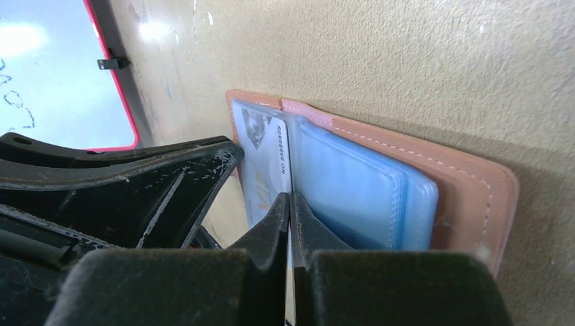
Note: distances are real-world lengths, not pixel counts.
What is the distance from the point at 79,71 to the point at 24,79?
0.318 ft

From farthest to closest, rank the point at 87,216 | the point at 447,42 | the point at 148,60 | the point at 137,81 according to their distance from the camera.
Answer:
the point at 137,81
the point at 148,60
the point at 87,216
the point at 447,42

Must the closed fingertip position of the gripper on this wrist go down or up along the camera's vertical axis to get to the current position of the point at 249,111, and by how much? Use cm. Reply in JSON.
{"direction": "up", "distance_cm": 4.6}

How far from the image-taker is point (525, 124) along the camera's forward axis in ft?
0.213

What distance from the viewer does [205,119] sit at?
9.34 inches

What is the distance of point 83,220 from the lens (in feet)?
0.447

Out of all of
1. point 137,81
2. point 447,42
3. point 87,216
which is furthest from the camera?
point 137,81

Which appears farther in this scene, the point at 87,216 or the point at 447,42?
the point at 87,216

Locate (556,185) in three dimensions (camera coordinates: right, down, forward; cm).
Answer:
(5.8, 0.4, 6.4)

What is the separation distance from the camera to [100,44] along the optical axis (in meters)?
0.393

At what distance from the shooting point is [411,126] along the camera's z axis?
8.9 centimetres

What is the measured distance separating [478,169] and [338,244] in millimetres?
41

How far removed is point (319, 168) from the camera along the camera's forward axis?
0.124 metres

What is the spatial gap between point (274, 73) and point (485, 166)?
0.096 metres

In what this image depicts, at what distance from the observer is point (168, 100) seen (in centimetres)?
31.1

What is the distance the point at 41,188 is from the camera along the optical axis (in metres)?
0.125

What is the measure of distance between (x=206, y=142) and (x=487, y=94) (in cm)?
15.2

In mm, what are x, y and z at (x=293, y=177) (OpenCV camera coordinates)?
(0, 5, 144)

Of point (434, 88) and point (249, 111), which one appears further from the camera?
point (249, 111)

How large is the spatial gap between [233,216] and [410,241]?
19.9cm

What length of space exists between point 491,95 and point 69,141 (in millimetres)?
582

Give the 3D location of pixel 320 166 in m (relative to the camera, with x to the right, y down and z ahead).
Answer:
(0.011, -0.001, 0.123)

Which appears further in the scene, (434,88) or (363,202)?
(363,202)

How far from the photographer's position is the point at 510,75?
0.210 feet

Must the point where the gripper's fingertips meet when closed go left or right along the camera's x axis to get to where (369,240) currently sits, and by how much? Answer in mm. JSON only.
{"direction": "right", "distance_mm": 30}

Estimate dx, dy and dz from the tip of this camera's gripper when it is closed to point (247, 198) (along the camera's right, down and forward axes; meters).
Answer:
(-0.029, 0.005, 0.050)

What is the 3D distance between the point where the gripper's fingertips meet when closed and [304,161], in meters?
0.026
